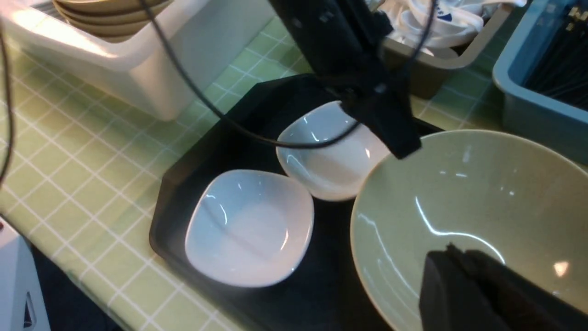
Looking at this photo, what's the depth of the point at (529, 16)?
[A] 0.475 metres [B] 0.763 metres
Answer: A
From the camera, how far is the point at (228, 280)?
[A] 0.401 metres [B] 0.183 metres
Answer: A
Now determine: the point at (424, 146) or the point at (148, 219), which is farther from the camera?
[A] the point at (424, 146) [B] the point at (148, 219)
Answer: B
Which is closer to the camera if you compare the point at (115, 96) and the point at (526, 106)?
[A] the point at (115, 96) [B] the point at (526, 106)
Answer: B
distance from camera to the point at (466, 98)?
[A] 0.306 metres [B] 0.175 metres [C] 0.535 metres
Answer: C
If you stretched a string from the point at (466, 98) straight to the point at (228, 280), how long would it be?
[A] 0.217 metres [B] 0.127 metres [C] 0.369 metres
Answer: C
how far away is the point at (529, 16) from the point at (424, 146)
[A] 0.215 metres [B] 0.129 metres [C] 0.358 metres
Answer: A
